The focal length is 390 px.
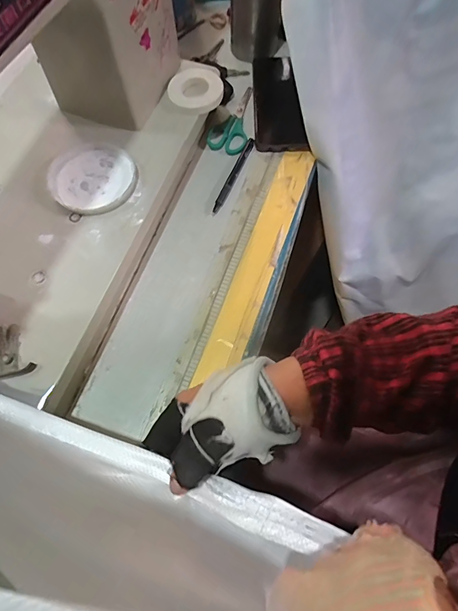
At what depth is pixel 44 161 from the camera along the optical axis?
439mm

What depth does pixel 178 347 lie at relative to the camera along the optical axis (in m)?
0.411

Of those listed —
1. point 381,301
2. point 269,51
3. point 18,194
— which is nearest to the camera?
point 18,194

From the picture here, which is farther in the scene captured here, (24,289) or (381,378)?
(24,289)

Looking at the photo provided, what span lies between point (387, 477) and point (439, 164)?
0.417 metres

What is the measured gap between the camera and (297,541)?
0.887ft

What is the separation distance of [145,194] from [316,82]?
23.9 centimetres

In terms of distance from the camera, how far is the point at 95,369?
402 mm

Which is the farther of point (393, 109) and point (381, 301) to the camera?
point (381, 301)

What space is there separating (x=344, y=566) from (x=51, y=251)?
0.363 metres

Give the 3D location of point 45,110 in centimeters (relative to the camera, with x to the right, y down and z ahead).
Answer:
(-22.1, -23.4, 46.6)

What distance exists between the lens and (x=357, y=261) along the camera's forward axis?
24.31 inches

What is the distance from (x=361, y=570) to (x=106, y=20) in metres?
0.450

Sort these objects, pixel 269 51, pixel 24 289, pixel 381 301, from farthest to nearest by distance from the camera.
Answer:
pixel 381 301 > pixel 269 51 > pixel 24 289

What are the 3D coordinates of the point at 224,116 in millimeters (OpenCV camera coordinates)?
(-6, -262, 536)

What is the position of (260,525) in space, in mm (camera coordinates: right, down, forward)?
(22, 158, 278)

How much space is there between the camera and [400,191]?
0.559 meters

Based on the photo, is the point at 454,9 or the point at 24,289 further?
the point at 454,9

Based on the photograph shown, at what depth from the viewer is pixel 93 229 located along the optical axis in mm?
402

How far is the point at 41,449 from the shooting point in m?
0.306

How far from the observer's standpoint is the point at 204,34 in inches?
23.99

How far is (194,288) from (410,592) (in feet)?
1.064

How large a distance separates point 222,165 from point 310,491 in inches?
16.26
